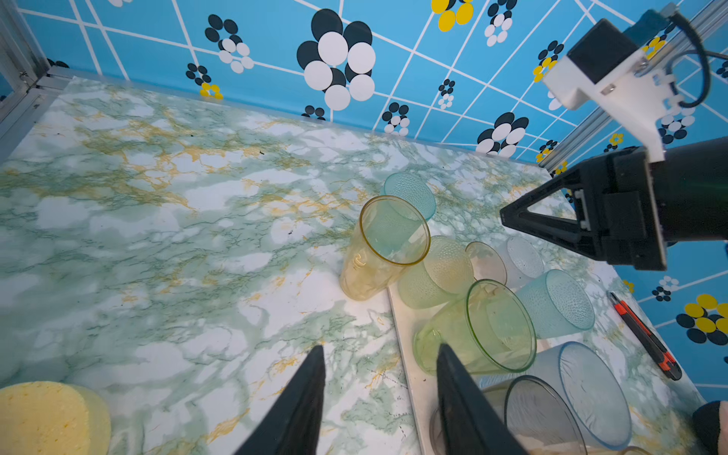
### The spot at x=191, y=58 or the spot at x=81, y=156, farther from camera?
the spot at x=191, y=58

### What distance is the spot at x=304, y=293 from the camera at (millimeters)?
341mm

### Depth estimate for the spot at x=206, y=37, please. Measure in millimeters.
427mm

### The spot at x=246, y=306 or the spot at x=612, y=231: which one is nearer the camera?
the spot at x=612, y=231

### Depth of the spot at x=408, y=58 from the viewer (millimeters)?
523mm

